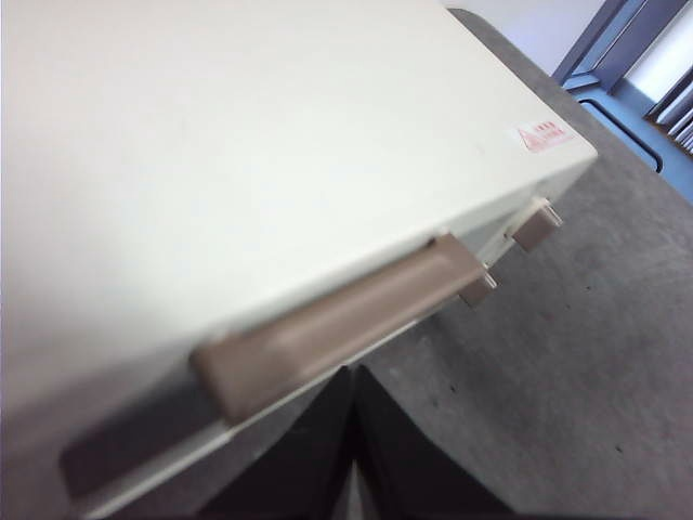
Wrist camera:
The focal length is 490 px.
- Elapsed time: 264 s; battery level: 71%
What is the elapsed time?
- 264 s
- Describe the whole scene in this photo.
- A large white, box-like object with brownish parts along its edge sits above a dark grey surface. A dark, pointed gripper tip reaches in from the bottom of the view. Blue and white structures are visible in the upper right corner.
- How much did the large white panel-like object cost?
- Can't tell from the photo
- what's the real distance the point at (72,169) to the point @ (325,325)
- Approximately 3.9 inches
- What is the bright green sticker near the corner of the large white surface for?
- The sticker there isn't green; it's whitish with red or pink markings, and its text is too blurry to read.
